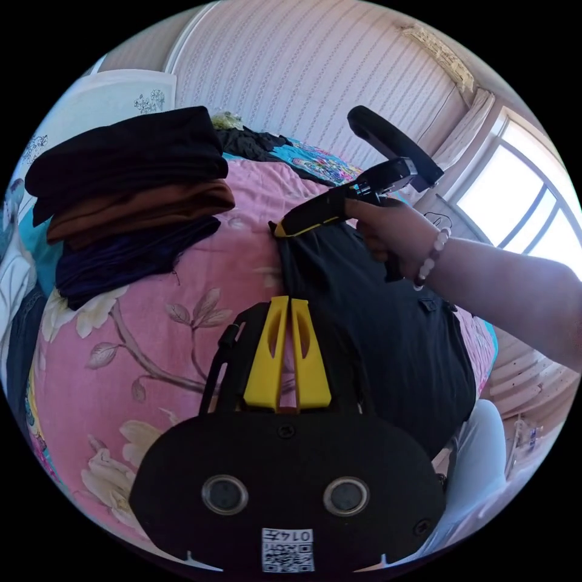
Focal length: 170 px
distance camera to point [199, 370] = 118 millimeters.
deeper of point [256, 293] and point [255, 173] = Point [255, 173].
depth offset point [398, 391] relative to point [397, 423] = 24 millimeters.
point [419, 199] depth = 1456 millimeters.
distance camera to point [197, 368] = 118 millimeters.
straight-line distance point [256, 293] to point [398, 391] = 216 millimeters.
real distance point [199, 370] to point [397, 423] = 228 millimeters.
point [255, 173] distance from point [419, 199] = 2071 millimeters.
